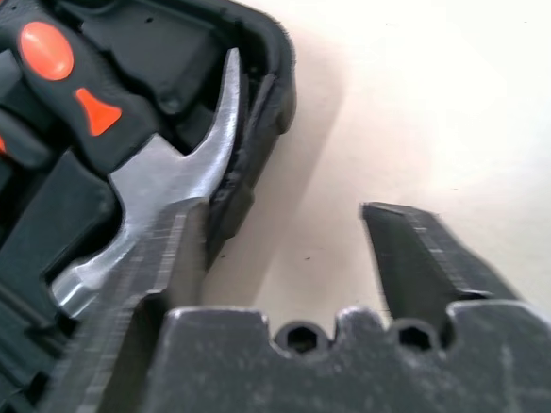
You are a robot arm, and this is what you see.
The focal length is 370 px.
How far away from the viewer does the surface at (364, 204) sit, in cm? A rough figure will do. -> 12 cm.
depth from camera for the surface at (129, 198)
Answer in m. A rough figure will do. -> 0.13 m.
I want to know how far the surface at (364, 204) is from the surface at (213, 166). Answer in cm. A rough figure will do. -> 5 cm.
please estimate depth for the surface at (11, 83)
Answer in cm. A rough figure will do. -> 15 cm.
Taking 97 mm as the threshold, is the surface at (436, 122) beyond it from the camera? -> Yes.
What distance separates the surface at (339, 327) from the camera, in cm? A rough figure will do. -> 6 cm.
